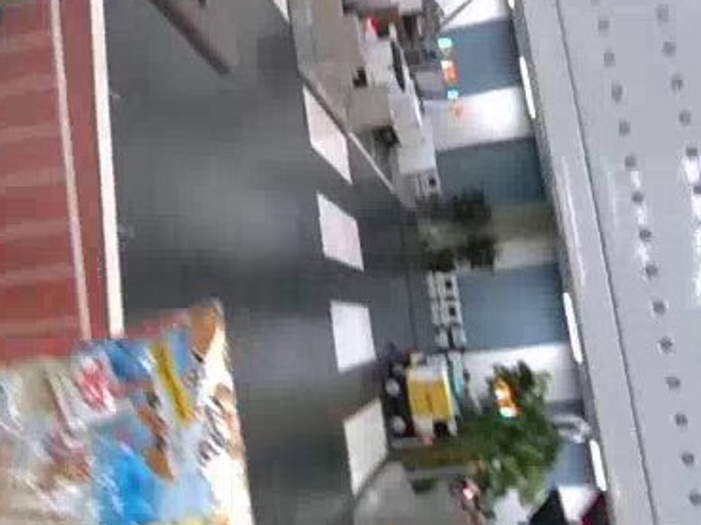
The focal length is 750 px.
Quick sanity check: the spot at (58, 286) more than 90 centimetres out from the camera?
nope
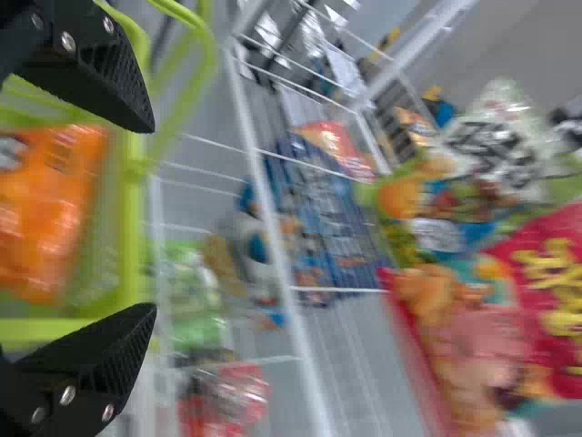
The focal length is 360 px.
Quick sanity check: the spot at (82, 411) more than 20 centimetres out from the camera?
nope
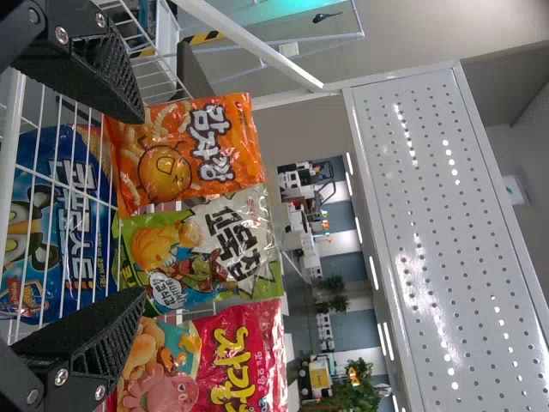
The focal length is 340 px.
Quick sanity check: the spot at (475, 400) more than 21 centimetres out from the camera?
yep
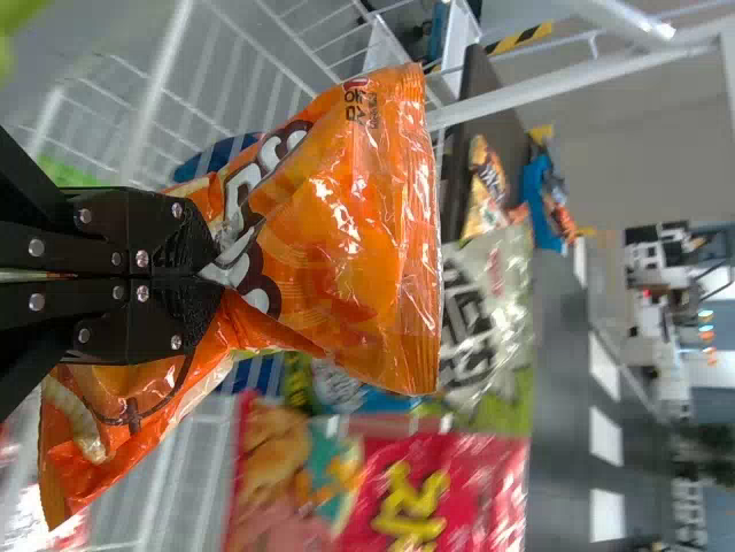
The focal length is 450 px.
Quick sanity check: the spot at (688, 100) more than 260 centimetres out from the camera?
nope
